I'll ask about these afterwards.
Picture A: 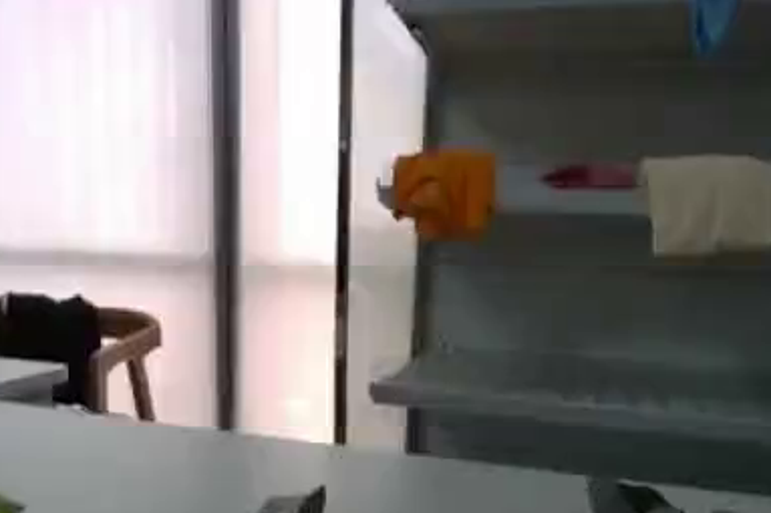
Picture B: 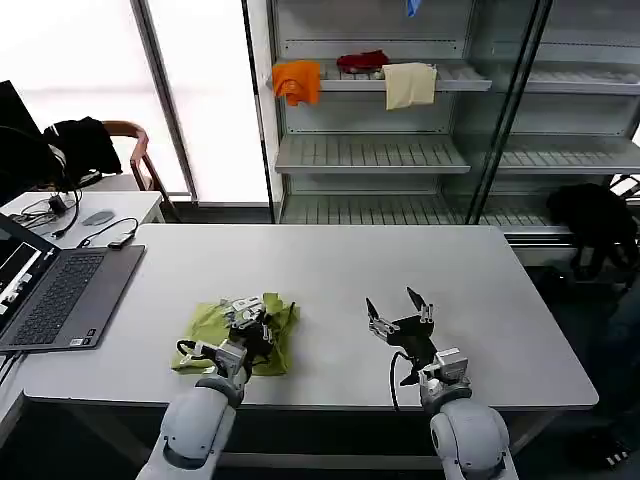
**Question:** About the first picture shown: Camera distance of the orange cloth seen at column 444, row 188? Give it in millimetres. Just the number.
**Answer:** 1156

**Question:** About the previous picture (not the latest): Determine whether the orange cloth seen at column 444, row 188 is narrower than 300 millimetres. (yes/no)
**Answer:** yes

